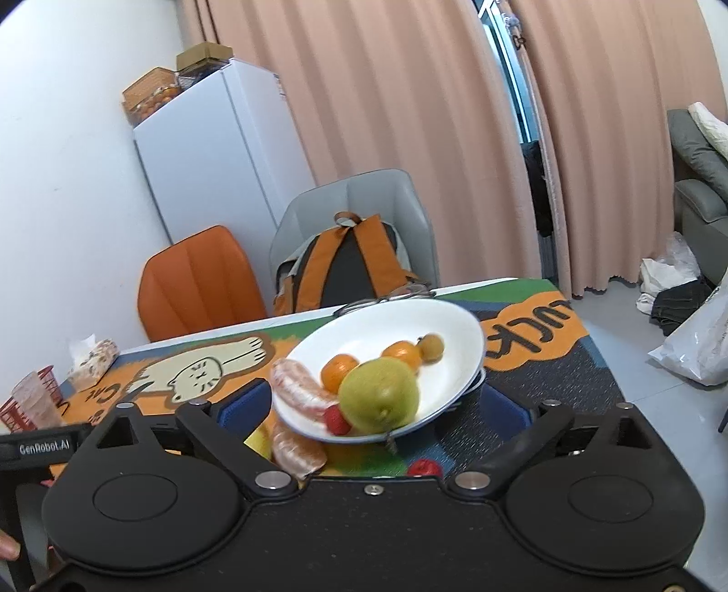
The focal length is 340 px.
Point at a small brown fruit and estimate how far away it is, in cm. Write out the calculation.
Pixel: (431, 347)
Opposite edges: (427, 334), (436, 362)
Apparent size = √((436 - 427)² + (362 - 334)²) = 29 px
Actual size ≈ 2.8 cm
Depth = focal length × actual size / apparent size = 340 × 2.8 / 29 = 32.8 cm
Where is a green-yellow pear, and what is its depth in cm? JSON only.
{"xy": [379, 395], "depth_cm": 22.1}
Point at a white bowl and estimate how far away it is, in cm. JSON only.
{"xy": [460, 328], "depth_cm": 32.5}
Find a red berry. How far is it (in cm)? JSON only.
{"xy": [424, 467], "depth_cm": 21.0}
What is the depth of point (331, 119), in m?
1.364
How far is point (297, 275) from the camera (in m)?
0.815
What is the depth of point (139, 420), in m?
0.069
